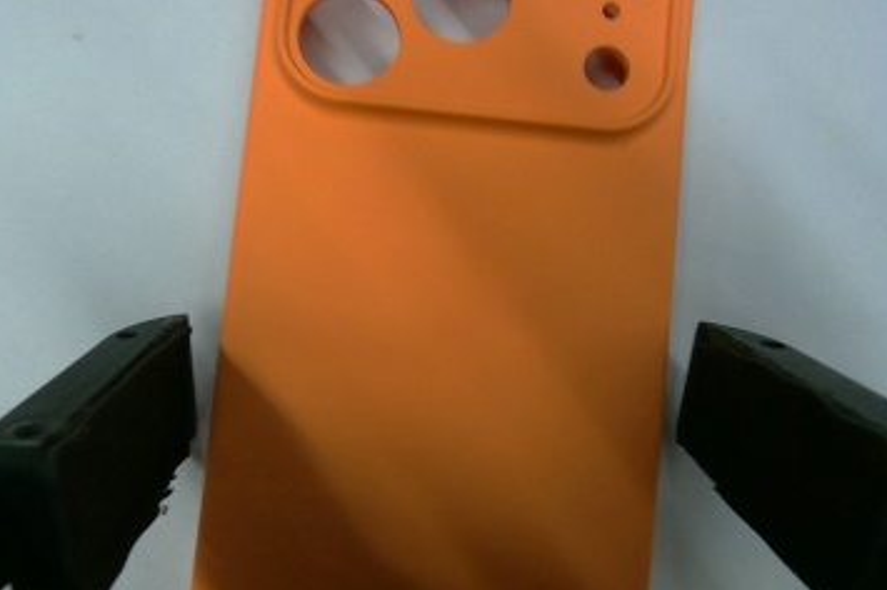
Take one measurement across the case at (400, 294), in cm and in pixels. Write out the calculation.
Real size ≈ 7.8 cm
Opposite edges: (227, 282), (668, 313)
Size in the image = √((668 - 227)² + (313 - 282)²) = 442 px
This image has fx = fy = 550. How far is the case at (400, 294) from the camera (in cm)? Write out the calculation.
Depth = focal length · real size / size in the image = 550 · 7.8 / 442 = 9.7 cm
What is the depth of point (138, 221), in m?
0.101
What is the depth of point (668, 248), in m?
0.095
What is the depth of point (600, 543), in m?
0.093
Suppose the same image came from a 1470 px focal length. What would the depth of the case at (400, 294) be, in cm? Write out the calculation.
Depth = focal length · real size / size in the image = 1470 · 7.8 / 442 = 25.9 cm
